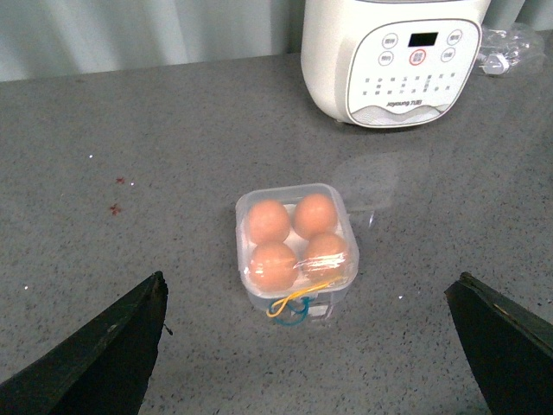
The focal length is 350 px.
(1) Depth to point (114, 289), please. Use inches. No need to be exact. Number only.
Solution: 13
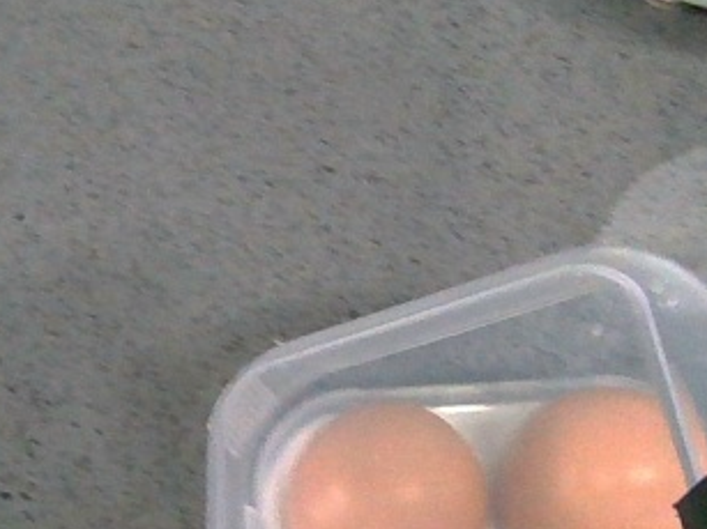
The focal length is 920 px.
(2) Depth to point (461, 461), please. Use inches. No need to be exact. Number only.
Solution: 7
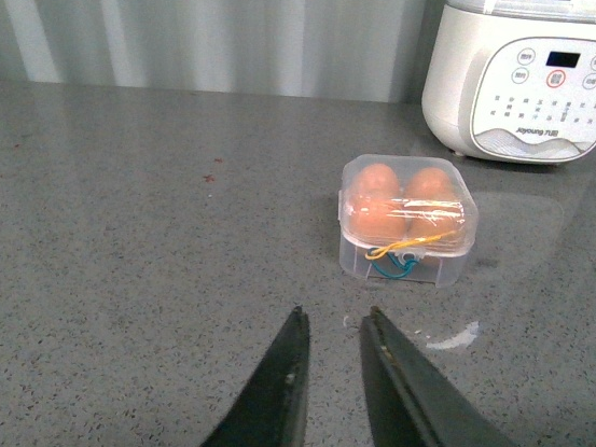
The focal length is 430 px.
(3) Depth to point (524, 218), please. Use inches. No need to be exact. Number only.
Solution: 17
